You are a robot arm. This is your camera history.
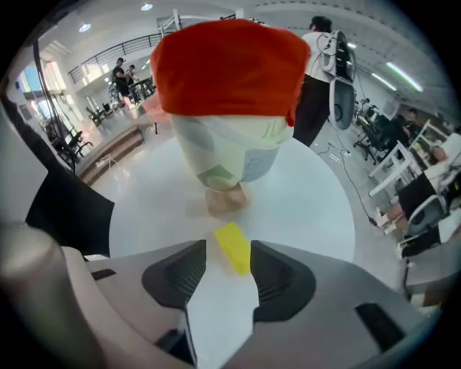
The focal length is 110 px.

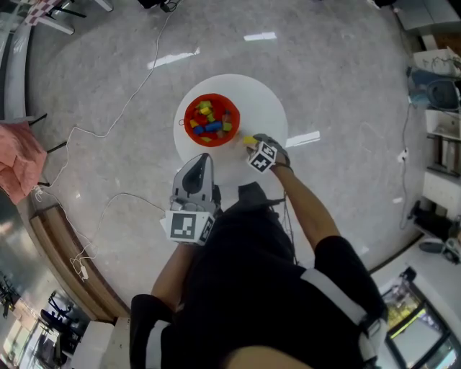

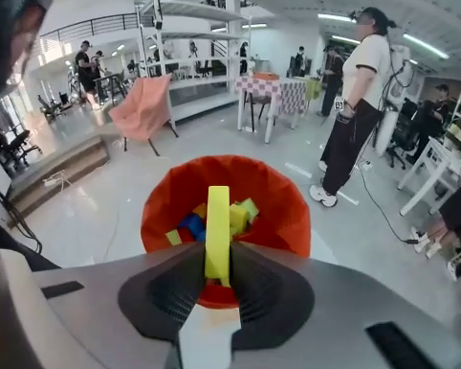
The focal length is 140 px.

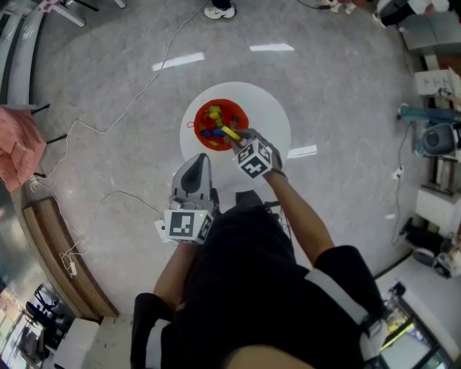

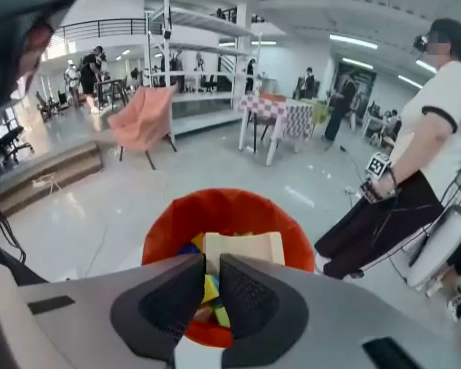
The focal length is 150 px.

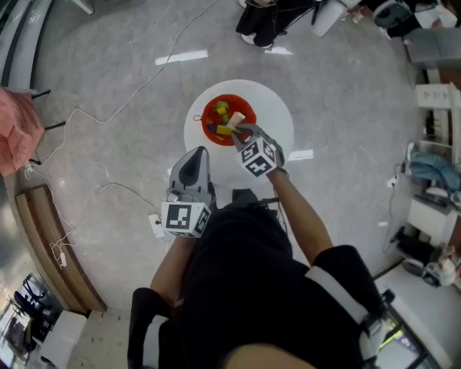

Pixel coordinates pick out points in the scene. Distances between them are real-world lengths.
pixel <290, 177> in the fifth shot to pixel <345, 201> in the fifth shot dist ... 0.7 m
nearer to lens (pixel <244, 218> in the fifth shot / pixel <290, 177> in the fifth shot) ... pixel <244, 218> in the fifth shot
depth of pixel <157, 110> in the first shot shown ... 1.2 m
